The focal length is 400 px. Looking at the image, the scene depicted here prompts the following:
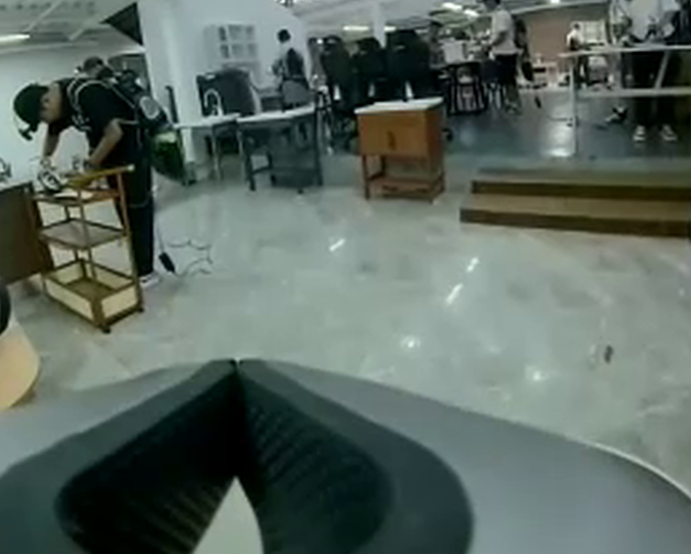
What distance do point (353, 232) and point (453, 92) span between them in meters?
3.044

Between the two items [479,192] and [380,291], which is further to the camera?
[479,192]

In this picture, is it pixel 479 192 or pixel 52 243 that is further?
pixel 479 192

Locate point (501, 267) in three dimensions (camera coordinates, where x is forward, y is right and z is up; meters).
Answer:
(2.142, 0.797, 0.027)

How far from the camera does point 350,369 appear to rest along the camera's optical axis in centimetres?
157.8

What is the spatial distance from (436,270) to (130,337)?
1.557 m

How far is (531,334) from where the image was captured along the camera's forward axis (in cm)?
165.3

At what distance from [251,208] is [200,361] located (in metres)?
2.004

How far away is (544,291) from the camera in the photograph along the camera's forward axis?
74.94 inches

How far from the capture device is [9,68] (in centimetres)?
357.3

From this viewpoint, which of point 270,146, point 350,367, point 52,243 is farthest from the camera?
point 270,146

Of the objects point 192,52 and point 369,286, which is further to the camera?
point 192,52

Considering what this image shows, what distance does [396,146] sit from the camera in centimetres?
298.7

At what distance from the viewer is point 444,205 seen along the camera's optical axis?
3.028 m

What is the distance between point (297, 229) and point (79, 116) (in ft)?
5.447

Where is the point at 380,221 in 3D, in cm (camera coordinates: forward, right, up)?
(287.2, 24.7, 37.3)

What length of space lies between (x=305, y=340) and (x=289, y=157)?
2611mm

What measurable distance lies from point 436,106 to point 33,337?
9.929 feet

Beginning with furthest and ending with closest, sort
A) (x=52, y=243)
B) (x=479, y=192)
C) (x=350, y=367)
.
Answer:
(x=479, y=192) > (x=52, y=243) > (x=350, y=367)

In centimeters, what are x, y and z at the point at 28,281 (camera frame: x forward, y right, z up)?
(228.7, -210.9, -15.1)

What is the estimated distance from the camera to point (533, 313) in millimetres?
1772

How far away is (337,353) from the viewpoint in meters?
1.669

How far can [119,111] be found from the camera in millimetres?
1742
